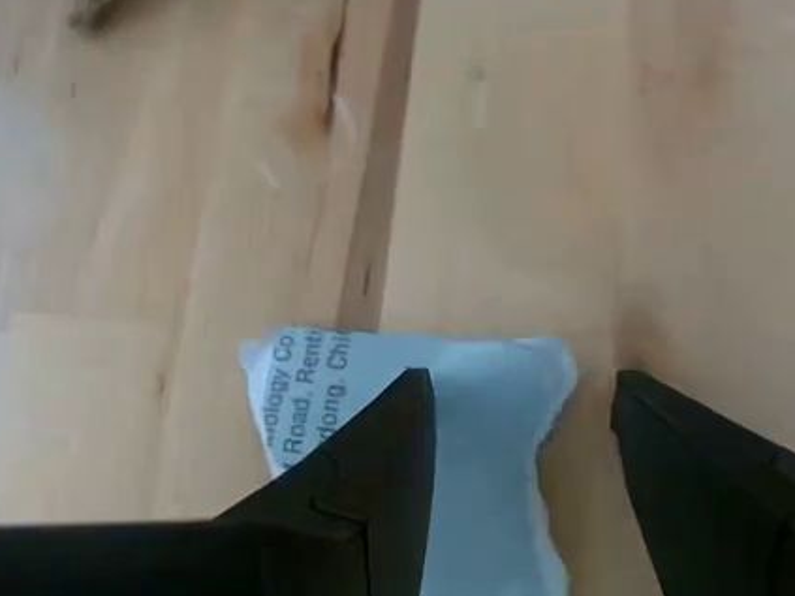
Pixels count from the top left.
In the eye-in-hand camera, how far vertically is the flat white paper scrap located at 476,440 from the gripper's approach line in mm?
down by 8 mm
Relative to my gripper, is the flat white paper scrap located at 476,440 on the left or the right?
left
